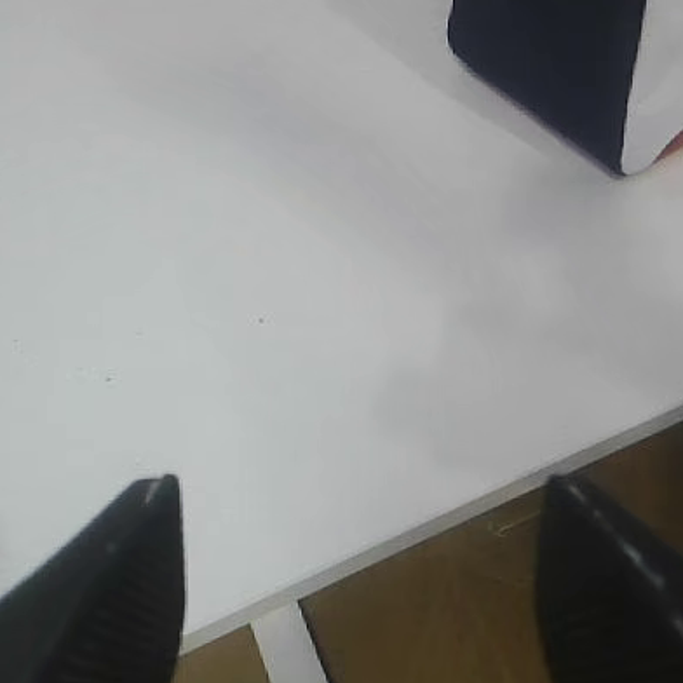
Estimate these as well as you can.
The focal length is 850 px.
<question>How much left-right adjustment before the fingers are lined up with the bag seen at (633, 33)? (Unit: inches)</question>
<answer>right: 4.7in</answer>
